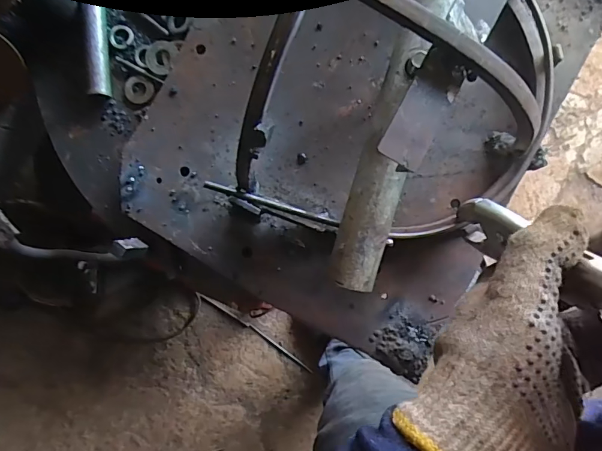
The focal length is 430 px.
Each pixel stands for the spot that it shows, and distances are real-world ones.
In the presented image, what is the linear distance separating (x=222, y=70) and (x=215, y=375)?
0.98 meters

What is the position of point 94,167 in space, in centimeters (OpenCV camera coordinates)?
(-17.2, -4.8, 35.4)

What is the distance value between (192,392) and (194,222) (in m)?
0.94

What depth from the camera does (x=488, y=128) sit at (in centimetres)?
32.3

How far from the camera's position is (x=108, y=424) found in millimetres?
1129

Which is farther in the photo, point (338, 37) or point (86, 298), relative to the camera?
point (86, 298)

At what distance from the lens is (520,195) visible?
116.1 cm

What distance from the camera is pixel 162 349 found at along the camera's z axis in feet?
3.74

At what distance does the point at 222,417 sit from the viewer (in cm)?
114.8

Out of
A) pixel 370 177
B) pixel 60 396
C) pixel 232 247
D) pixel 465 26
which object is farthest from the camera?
pixel 60 396

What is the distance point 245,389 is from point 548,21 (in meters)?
1.07

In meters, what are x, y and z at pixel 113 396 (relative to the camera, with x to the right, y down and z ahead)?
(-0.501, 0.456, 1.135)

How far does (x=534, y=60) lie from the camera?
31.2cm

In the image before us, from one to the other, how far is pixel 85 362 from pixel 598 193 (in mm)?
1468

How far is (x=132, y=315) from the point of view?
1.16 meters

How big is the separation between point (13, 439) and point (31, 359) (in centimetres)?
19.9

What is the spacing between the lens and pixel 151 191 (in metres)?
0.33

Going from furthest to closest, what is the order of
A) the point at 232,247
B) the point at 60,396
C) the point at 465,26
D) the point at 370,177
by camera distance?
the point at 60,396
the point at 232,247
the point at 370,177
the point at 465,26

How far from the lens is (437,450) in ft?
0.61

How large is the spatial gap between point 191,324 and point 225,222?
899 millimetres

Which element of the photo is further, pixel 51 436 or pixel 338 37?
pixel 51 436

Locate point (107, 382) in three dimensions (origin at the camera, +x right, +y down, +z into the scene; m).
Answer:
(-0.517, 0.418, 1.134)

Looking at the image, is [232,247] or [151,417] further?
[151,417]
